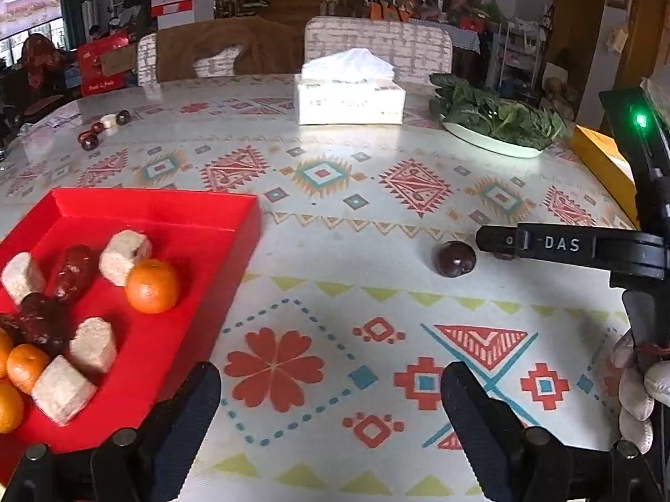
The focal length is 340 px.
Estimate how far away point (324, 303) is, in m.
0.214
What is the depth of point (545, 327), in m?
0.202
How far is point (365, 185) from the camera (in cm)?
31.2
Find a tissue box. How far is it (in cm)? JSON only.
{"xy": [321, 100], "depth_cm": 38.4}
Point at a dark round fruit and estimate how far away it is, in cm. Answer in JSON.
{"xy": [454, 258], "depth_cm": 21.9}
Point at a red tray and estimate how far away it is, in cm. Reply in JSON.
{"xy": [207, 233], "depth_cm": 25.1}
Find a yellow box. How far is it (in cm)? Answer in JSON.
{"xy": [600, 153], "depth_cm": 37.0}
